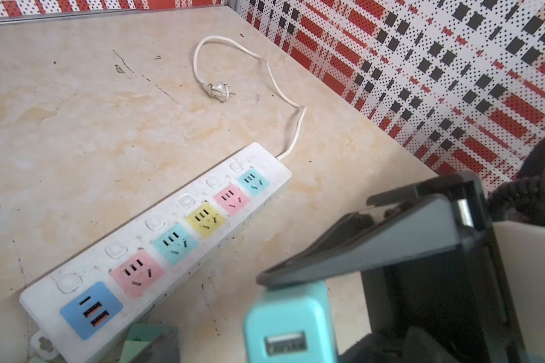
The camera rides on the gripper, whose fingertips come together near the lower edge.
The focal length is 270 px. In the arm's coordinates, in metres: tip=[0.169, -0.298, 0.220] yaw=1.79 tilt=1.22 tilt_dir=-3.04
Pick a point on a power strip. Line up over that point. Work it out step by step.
Power strip: pixel (97, 293)
Where the gripper would land: (289, 348)
Error right in the picture ≈ -0.120 m
Error up in the picture ≈ 0.074 m
Picture right, in the arm's axes = (cos(yaw), sin(yaw)) = (cos(1.79), sin(1.79)) = (-0.217, 0.976)
Picture up, in the arm's axes = (-sin(yaw), cos(yaw)) = (-0.976, -0.217)
Move = error right × picture right + error up × picture up = -0.120 × (-0.217, 0.976) + 0.074 × (-0.976, -0.217) = (-0.046, -0.133) m
New position = tip + move = (0.169, -0.298) + (-0.046, -0.133) = (0.123, -0.431) m
Distance to move = √((-0.046)² + (-0.133)²) = 0.141 m
Lined up before moving (within 0.02 m)? 0.141 ≥ 0.02, so no
